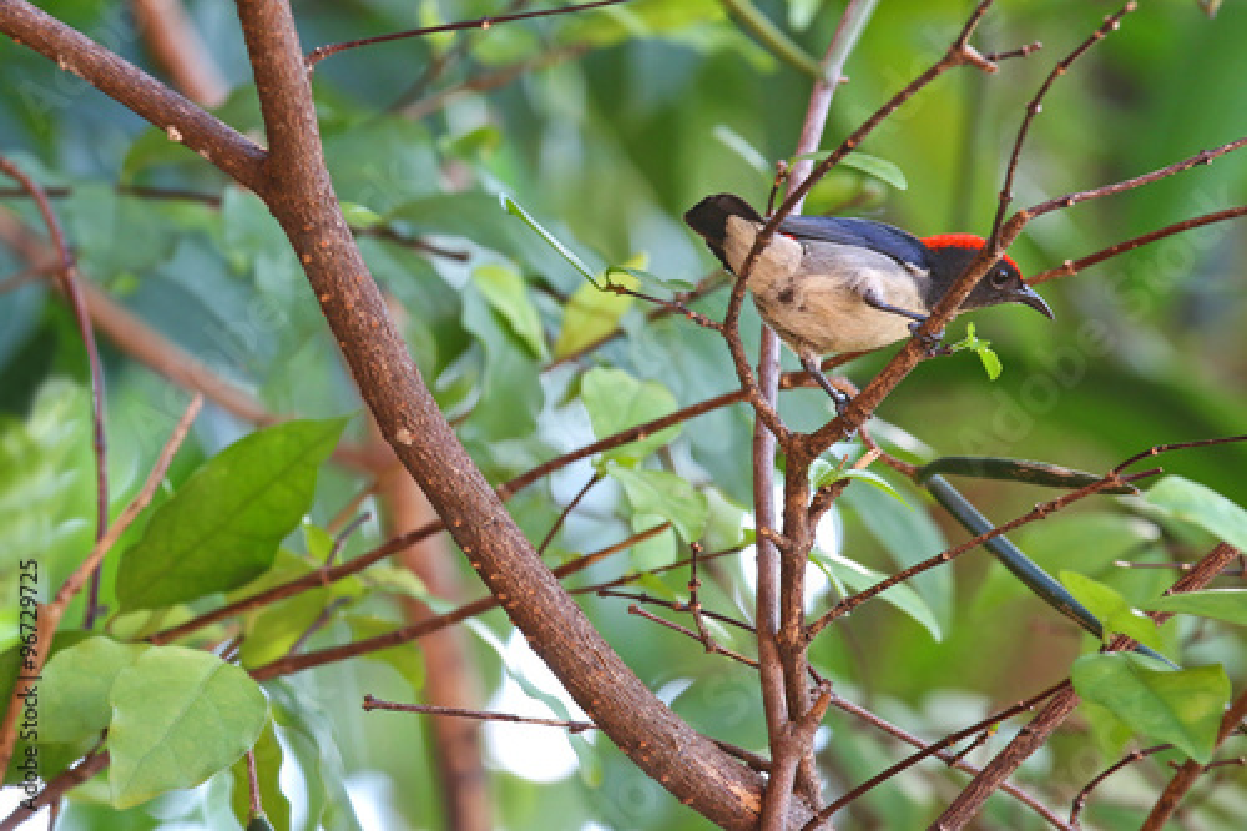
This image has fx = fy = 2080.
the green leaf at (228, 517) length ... 6.0 cm
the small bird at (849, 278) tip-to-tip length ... 8.4 cm
